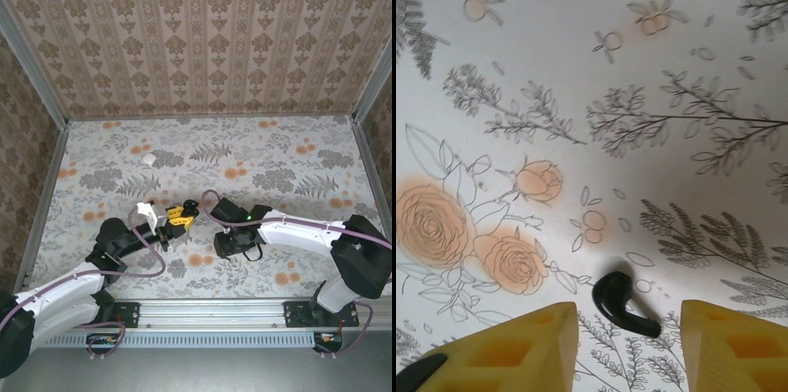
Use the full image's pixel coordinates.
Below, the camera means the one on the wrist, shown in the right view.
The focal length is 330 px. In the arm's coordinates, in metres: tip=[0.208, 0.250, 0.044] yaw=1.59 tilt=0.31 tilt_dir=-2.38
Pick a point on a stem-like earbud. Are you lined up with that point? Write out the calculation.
Stem-like earbud: pixel (622, 298)
Going straight down, the gripper lands at: (647, 266)
Gap right in the image ~ -0.008 m
Gap up in the image ~ -0.012 m
Image right, in the arm's axes = (cos(yaw), sin(yaw)) = (cos(1.59), sin(1.59)) = (-0.019, 1.000)
Image up, in the arm's axes = (-sin(yaw), cos(yaw)) = (-1.000, -0.019)
Move = gap right * image right + gap up * image up = -0.008 * (-0.019, 1.000) + (-0.012) * (-1.000, -0.019) = (0.012, -0.008) m
Goal = tip + move = (0.208, 0.250) + (0.012, -0.008) = (0.220, 0.242) m
Length of the move = sqrt(0.012**2 + (-0.008)**2) = 0.014 m
Lined up (within 0.02 m)? 0.014 < 0.02, so yes
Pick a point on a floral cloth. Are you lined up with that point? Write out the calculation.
Floral cloth: pixel (732, 93)
Going straight down, the gripper lands at: (647, 266)
Gap right in the image ~ 0.029 m
Gap up in the image ~ 0.062 m
Image right, in the arm's axes = (cos(yaw), sin(yaw)) = (cos(1.59), sin(1.59)) = (-0.019, 1.000)
Image up, in the arm's axes = (-sin(yaw), cos(yaw)) = (-1.000, -0.019)
Move = gap right * image right + gap up * image up = 0.029 * (-0.019, 1.000) + 0.062 * (-1.000, -0.019) = (-0.063, 0.028) m
Goal = tip + move = (0.208, 0.250) + (-0.063, 0.028) = (0.145, 0.278) m
Length of the move = sqrt((-0.063)**2 + 0.028**2) = 0.069 m
Lined up (within 0.02 m)? 0.069 >= 0.02, so no
